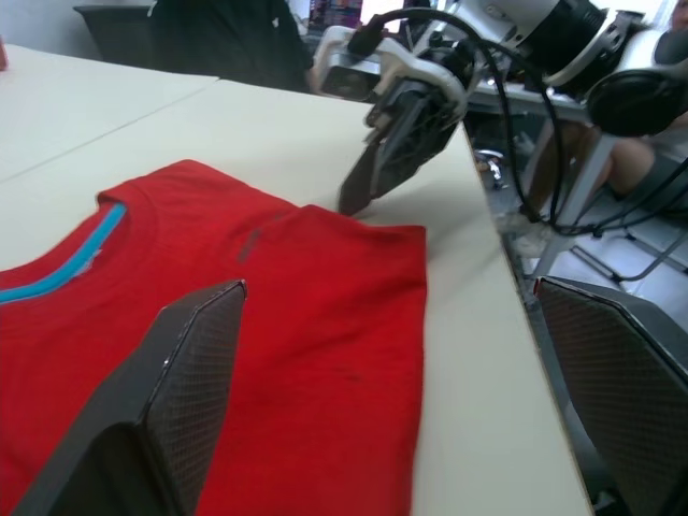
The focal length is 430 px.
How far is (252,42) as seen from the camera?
2.961ft

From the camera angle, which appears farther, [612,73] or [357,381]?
[612,73]

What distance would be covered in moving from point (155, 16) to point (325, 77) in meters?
0.775

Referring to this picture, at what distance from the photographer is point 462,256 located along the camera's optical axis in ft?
0.969

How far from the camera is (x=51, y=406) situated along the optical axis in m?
0.163

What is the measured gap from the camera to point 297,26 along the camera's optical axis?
0.917 metres

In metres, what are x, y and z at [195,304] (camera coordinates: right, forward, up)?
(-0.027, 0.077, -0.009)

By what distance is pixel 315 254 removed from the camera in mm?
268

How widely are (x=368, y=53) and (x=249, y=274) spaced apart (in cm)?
16.4

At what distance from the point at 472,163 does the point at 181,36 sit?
2.452 feet

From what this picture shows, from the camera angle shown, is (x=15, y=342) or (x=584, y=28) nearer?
(x=15, y=342)

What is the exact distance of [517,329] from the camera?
0.775 feet

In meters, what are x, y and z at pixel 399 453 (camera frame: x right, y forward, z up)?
(0.022, 0.161, -0.075)

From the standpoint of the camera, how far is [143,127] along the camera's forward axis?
0.449 meters

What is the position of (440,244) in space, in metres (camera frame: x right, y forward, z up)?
(0.070, 0.304, 0.009)

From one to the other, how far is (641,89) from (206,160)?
1.142ft

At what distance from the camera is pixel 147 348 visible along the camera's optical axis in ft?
0.216

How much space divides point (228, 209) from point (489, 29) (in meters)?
0.223

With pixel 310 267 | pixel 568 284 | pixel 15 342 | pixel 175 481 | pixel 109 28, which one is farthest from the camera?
pixel 109 28

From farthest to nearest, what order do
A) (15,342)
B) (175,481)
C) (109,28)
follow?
(109,28) > (15,342) > (175,481)

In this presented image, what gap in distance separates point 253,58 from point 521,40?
74.9 cm

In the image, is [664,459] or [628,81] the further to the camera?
[628,81]

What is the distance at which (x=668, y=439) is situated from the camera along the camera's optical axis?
6.1 cm
